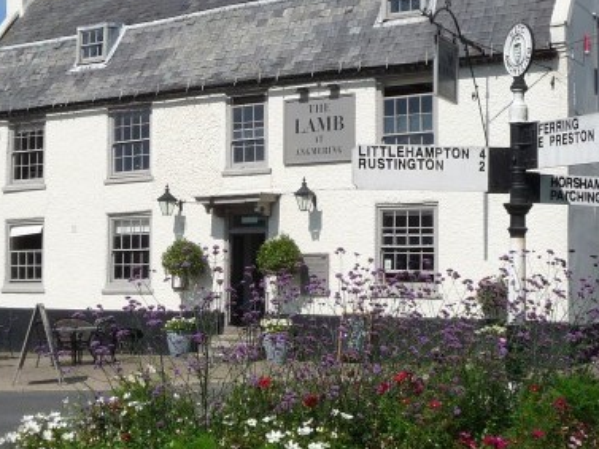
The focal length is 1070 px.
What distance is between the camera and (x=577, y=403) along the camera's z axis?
268 inches

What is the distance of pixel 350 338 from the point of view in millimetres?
8193

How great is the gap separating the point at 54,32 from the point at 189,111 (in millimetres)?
6724

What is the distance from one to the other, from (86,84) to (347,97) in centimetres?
769

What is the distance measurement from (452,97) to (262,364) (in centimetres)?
850

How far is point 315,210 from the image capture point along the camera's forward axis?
919 inches

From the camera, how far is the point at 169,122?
25.6 metres

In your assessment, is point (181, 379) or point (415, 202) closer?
point (181, 379)

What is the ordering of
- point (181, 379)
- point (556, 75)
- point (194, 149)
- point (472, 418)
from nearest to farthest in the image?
1. point (472, 418)
2. point (181, 379)
3. point (556, 75)
4. point (194, 149)

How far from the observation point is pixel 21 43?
30.1 m

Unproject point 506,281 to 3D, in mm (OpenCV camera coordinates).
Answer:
(1991, 553, 10448)

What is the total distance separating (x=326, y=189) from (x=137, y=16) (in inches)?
339

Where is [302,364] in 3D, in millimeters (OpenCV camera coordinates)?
(22, 1057, 8085)

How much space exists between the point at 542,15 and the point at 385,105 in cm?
370

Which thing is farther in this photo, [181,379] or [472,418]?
[181,379]

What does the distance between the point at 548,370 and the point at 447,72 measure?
11493mm

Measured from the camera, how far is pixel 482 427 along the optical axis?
7.07m

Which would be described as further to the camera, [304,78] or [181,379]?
[304,78]

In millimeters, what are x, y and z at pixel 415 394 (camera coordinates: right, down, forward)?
(763, 1123, 7098)

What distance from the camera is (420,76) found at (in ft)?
73.8

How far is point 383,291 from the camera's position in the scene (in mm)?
8933

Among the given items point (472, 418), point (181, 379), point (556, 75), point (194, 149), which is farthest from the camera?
point (194, 149)

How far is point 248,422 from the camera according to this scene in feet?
22.6
